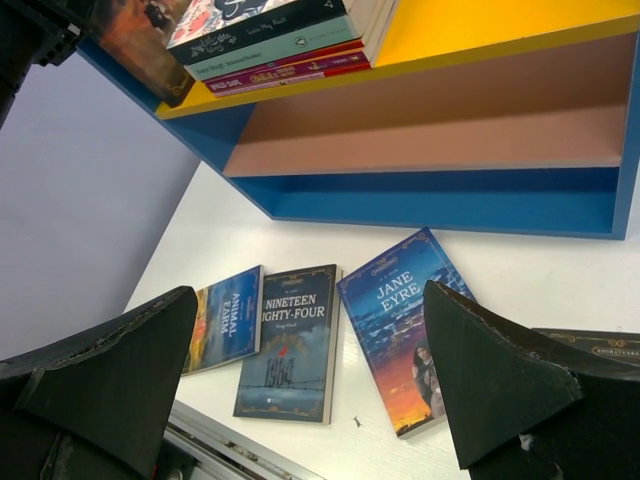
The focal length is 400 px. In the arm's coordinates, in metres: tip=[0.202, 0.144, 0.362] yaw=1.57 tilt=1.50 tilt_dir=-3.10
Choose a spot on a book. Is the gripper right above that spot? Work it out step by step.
Book: at (287, 379)
Spot straight below the gripper: (490, 432)
Offset right in the picture ≈ -0.230 m
Offset up in the picture ≈ 0.083 m
Picture right, in the arm's axes = (cos(yaw), sin(yaw)) = (cos(1.57), sin(1.57)) = (0.001, 1.000)
Picture up, in the arm's axes = (-sin(yaw), cos(yaw)) = (-1.000, 0.001)
Move = offset right × picture right + offset up × picture up = -0.230 × (0.001, 1.000) + 0.083 × (-1.000, 0.001) = (-0.083, -0.230) m
New position = tip + move = (0.202, 0.144) + (-0.083, -0.230) = (0.119, -0.086) m
Distance to move = √((-0.083)² + (-0.230)²) = 0.245 m
Lined up (within 0.02 m)? 0.245 ≥ 0.02, so no
